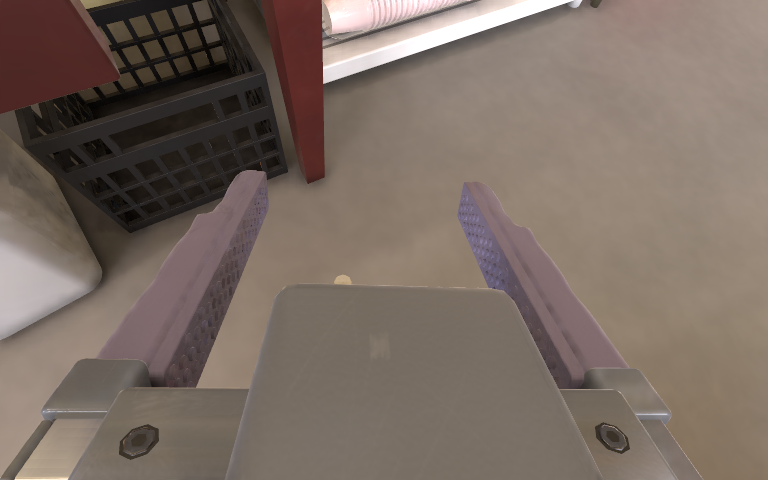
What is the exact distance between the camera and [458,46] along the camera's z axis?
105.8 centimetres

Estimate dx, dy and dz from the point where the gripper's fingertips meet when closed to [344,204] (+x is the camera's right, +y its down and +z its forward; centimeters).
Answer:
(-7.6, -5.6, 67.6)

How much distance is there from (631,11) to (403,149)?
2.891 feet

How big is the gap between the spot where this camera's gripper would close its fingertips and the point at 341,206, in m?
0.681

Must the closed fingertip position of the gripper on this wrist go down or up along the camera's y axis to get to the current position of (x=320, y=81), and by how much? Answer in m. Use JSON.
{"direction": "up", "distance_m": 0.222}

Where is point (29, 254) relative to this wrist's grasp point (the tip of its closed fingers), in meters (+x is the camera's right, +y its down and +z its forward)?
(-0.492, 0.040, 0.392)

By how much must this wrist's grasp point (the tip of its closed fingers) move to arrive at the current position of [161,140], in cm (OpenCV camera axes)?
(-34.0, -13.6, 45.4)

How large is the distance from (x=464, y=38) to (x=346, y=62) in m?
0.383

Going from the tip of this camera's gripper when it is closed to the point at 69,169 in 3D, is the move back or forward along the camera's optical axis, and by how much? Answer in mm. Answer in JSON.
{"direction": "forward", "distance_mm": 420}

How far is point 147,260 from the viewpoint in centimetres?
75.7

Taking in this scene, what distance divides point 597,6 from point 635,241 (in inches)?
29.65

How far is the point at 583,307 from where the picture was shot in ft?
0.332

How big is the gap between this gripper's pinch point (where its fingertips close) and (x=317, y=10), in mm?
427

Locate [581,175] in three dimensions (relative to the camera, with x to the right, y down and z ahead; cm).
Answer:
(46.4, -15.1, 93.2)

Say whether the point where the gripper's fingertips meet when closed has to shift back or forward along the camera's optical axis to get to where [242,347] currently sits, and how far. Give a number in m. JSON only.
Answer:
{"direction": "forward", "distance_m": 0.546}

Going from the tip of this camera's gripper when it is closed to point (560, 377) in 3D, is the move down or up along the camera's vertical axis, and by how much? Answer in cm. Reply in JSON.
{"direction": "down", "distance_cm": 4.9}

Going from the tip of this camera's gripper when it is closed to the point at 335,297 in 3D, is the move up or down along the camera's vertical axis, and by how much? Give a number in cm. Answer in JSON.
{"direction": "down", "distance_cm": 2.6}

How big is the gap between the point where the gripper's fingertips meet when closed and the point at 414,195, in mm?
709

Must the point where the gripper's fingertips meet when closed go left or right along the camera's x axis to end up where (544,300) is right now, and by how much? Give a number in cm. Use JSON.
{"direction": "right", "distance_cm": 4.9}

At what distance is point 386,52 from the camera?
921 millimetres
